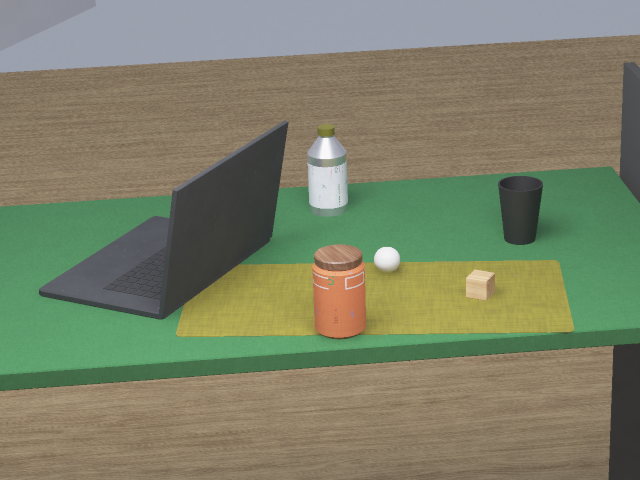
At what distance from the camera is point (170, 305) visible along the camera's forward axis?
2.61 metres

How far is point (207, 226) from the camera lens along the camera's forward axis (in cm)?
263.2

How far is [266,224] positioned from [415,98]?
3780 mm

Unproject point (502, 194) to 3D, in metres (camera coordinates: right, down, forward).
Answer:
(0.304, -0.076, 2.806)

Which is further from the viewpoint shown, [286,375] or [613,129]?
[613,129]

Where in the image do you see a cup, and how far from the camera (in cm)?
(520, 208), 279.7 cm

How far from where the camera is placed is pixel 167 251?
2545mm

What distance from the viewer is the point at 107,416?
421.4cm

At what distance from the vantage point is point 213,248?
8.792 feet

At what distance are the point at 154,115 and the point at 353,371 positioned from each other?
7.677 ft

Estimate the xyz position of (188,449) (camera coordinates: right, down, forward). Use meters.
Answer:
(-0.316, 0.504, 4.045)

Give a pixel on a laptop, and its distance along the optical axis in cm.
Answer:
[197,238], 261.4 cm

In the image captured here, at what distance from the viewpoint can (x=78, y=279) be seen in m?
2.73

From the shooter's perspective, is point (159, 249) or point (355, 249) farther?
point (159, 249)

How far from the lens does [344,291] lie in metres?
2.48

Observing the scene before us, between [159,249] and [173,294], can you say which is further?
[159,249]

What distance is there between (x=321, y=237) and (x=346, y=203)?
0.417ft

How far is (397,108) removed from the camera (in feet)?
21.15

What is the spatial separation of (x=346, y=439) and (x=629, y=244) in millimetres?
1410
